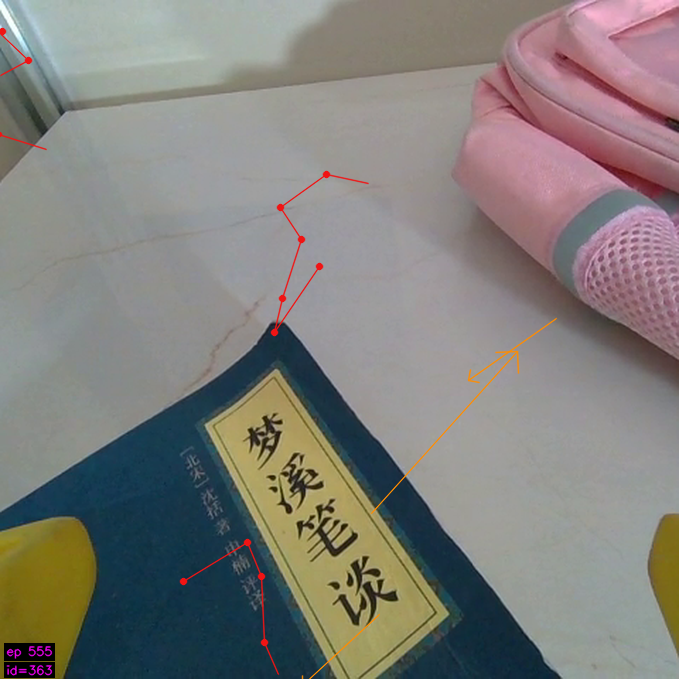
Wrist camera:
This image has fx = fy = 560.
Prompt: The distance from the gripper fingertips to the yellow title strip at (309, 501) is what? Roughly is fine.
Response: approximately 7 centimeters

